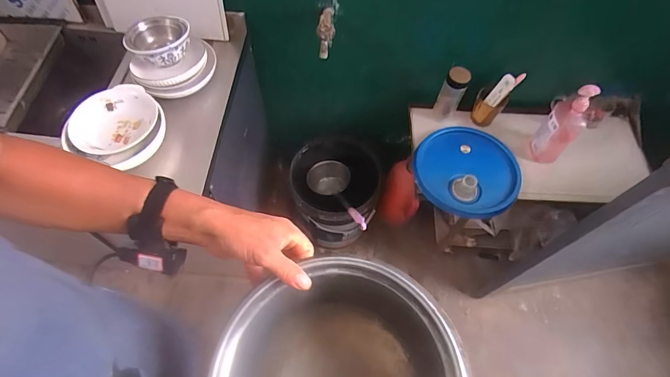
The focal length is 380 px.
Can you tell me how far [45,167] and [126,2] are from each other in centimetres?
78.7

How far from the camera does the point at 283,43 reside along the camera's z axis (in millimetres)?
1102

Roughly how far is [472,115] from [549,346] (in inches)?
36.31

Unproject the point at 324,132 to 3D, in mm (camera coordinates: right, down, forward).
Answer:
(-38, -207, 1392)

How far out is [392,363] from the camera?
52.1 cm

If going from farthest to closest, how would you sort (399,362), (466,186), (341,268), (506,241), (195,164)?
1. (506,241)
2. (466,186)
3. (195,164)
4. (399,362)
5. (341,268)

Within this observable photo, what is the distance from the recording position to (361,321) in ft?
1.80

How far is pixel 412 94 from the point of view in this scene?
3.984 feet

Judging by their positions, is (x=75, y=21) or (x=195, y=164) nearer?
(x=195, y=164)

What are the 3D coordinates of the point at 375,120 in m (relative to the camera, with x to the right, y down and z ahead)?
(0.141, -0.232, 1.298)

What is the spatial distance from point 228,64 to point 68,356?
88.0 centimetres

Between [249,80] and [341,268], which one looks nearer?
[341,268]

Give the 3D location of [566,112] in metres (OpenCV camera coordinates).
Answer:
(0.635, -0.208, 1.036)

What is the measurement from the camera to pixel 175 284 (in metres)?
1.44

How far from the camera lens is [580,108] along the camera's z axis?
3.330 ft

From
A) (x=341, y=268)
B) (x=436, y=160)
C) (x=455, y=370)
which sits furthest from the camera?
(x=436, y=160)

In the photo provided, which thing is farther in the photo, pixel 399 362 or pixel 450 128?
pixel 450 128

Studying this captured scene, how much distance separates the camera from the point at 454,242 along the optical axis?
142.5cm

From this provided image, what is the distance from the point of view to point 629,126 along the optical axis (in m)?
1.25

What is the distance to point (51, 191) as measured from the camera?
39.0cm

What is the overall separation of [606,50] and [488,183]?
56.9cm

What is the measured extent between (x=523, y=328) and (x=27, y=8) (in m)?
1.90

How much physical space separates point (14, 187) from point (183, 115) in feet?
1.85
